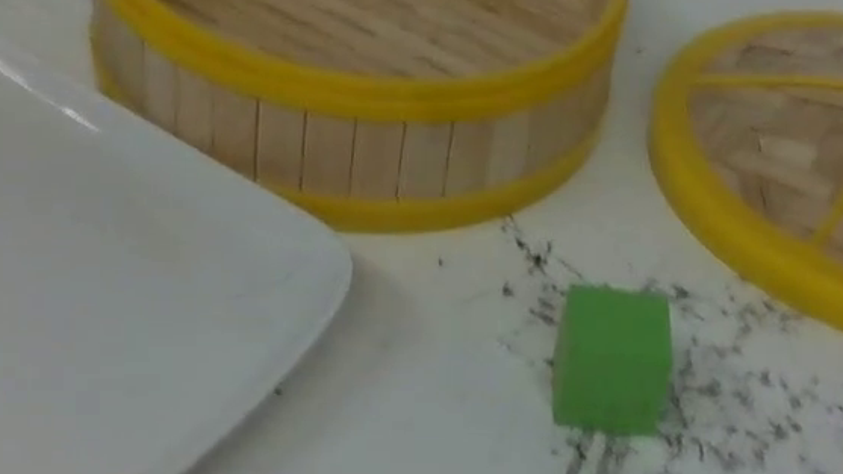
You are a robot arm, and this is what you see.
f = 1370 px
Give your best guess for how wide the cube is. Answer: 4 centimetres.
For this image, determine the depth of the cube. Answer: 45 centimetres.
